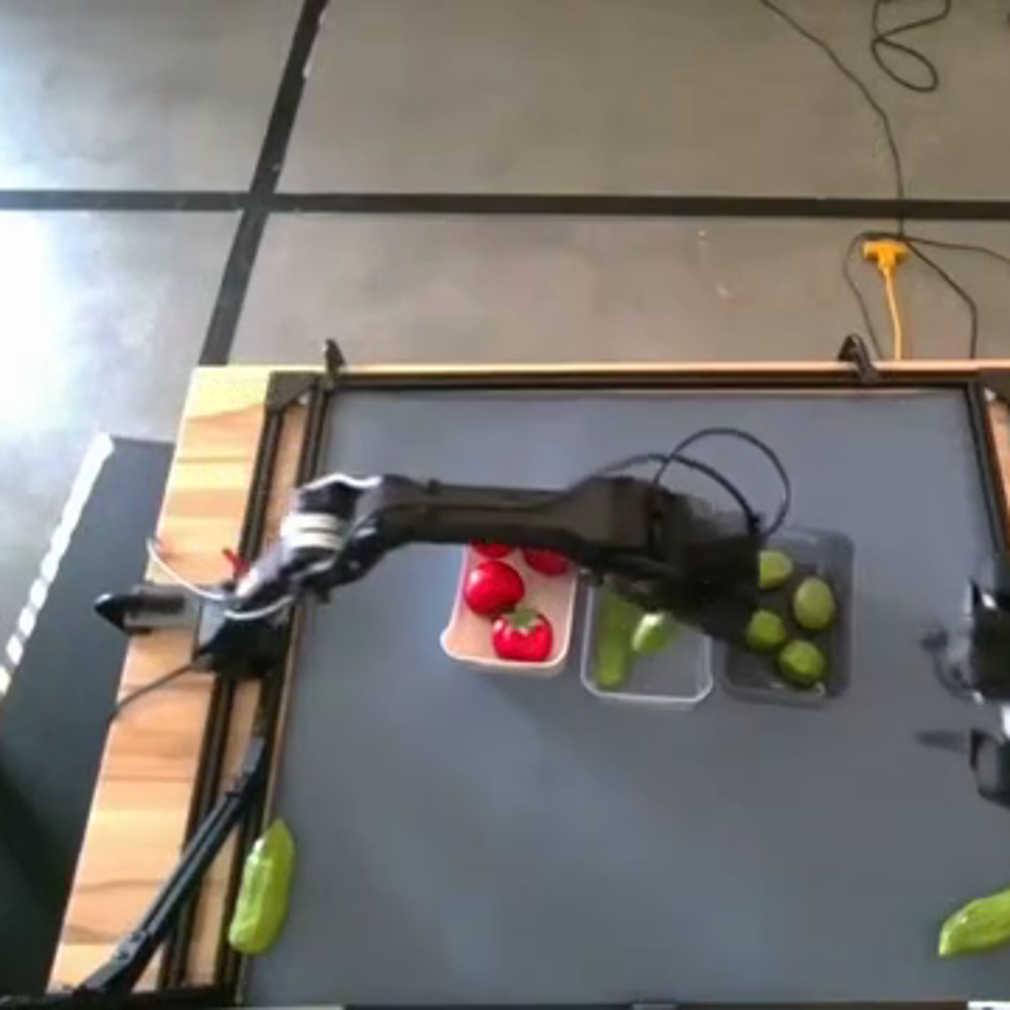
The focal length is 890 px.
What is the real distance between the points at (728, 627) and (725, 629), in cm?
0.4
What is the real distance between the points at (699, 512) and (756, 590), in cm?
9.3
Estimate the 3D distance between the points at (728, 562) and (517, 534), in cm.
18.4
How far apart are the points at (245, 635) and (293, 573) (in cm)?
22.2
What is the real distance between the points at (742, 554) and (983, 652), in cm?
22.5
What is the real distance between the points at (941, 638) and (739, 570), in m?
0.171
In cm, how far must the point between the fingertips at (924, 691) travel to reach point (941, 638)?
4.5
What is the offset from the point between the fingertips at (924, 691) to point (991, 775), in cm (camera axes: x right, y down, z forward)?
0.8, 3.4, -11.3
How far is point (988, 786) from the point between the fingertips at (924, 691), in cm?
12.1
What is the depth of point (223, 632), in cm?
88.7
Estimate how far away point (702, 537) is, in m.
0.758
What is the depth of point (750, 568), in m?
0.763
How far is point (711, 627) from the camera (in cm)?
86.0
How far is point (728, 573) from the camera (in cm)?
77.1
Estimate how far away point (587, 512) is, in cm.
71.5
